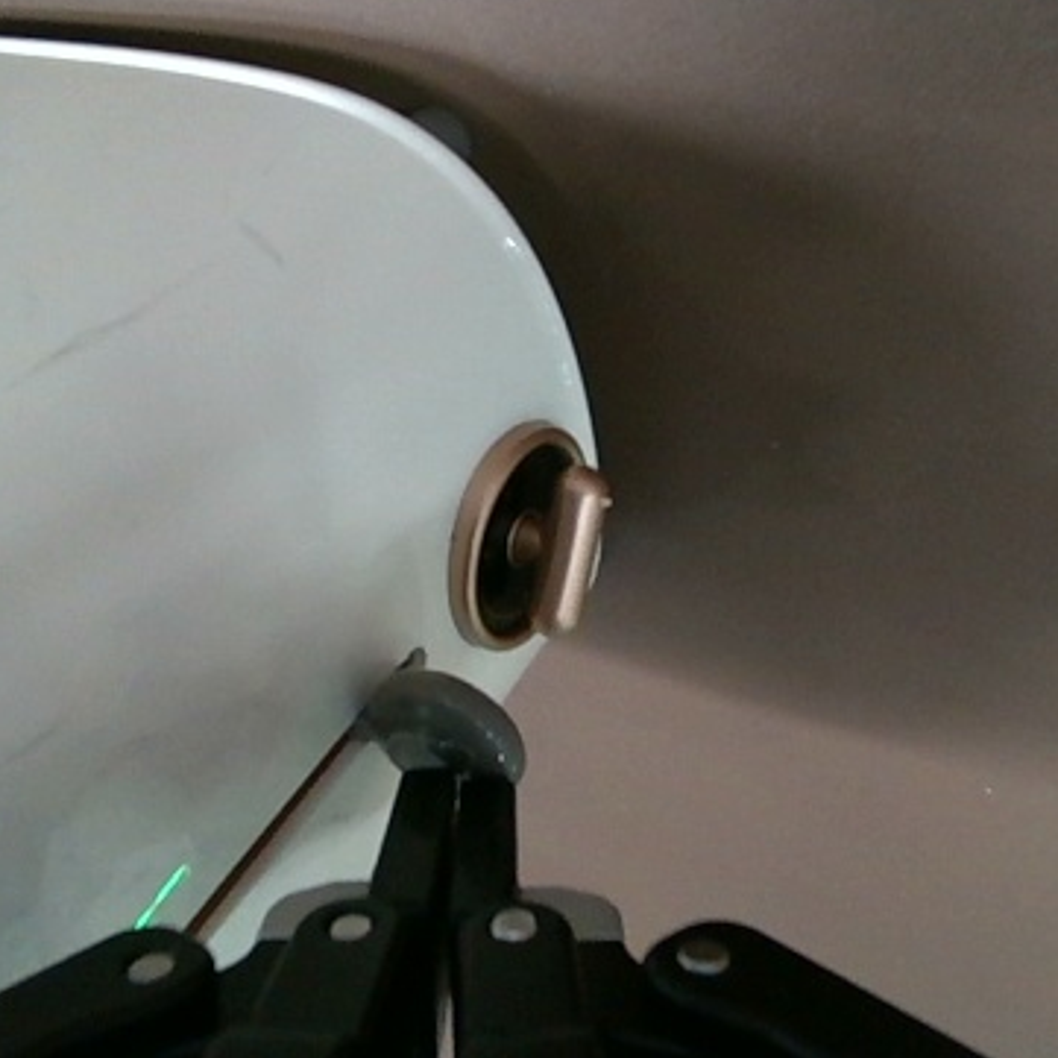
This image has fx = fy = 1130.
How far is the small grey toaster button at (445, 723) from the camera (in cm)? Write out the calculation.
Physical size ≈ 2.4 cm
Opposite edges: (360, 714), (518, 731)
Size in the image = √((518 - 360)² + (731 - 714)²) = 159 px
Depth = focal length × physical size / size in the image = 1130 × 2.4 / 159 = 17.1 cm
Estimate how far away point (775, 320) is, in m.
0.192
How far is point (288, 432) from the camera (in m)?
0.153
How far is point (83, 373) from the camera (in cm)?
14.4
